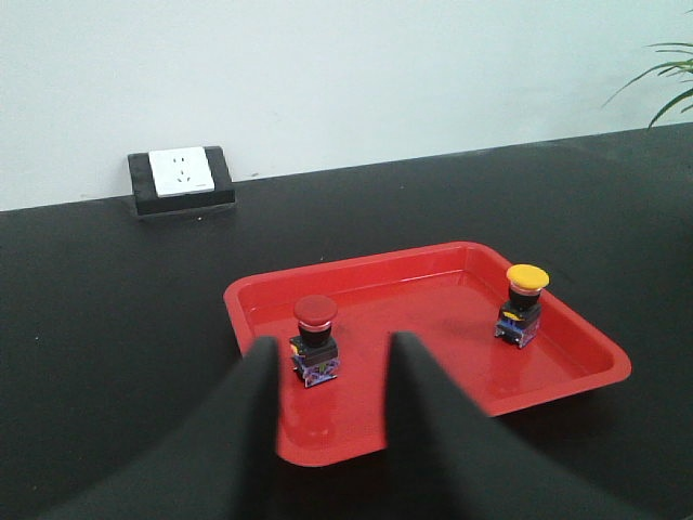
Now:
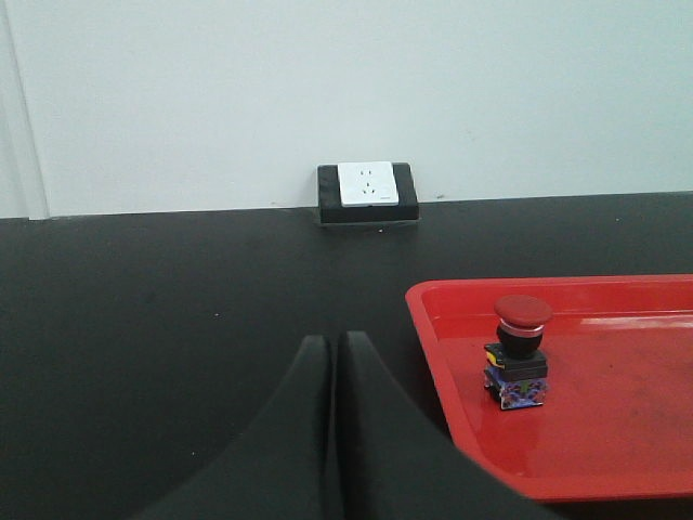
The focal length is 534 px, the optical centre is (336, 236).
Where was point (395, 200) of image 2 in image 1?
[211, 187]
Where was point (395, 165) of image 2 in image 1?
[207, 149]
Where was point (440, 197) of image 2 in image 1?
[254, 175]
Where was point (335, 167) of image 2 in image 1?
[146, 155]
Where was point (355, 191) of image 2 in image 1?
[170, 180]
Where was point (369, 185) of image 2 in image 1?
[184, 173]
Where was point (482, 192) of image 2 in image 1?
[292, 167]
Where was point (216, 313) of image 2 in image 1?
[35, 335]
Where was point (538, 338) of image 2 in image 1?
[328, 330]
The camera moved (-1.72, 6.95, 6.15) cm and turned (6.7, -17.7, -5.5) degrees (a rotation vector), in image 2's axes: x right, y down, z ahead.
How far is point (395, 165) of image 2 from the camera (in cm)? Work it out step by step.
In image 1: (207, 149)
Lens distortion: small
Without the rotation = (207, 149) rotated by (-6.7, 17.7, 5.5) degrees = (381, 210)
Disparity in y = 210 − 165 = 45 px
Pixels from centre = 210 − 236 = -26 px
Depth = (focal length × move down − pixels from centre × move ahead) ÷ disparity = (534 × 6.95 − (-26) × 6.15) ÷ 45 = (3711.3 − (-159.9)) ÷ 45 = 3871.2 ÷ 45 = 86.0 cm
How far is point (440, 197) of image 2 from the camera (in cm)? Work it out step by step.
In image 1: (254, 175)
Lens distortion: small
Without the rotation = (254, 175) rotated by (-6.7, 17.7, 5.5) degrees = (423, 238)
Disparity in y = 238 − 197 = 41 px
Pixels from centre = 238 − 236 = 2 px
Depth = (focal length × move down − pixels from centre × move ahead) ÷ disparity = (534 × 6.95 − 2 × 6.15) ÷ 41 = (3711.3 − 12.3) ÷ 41 = 3699 ÷ 41 = 90.2 cm
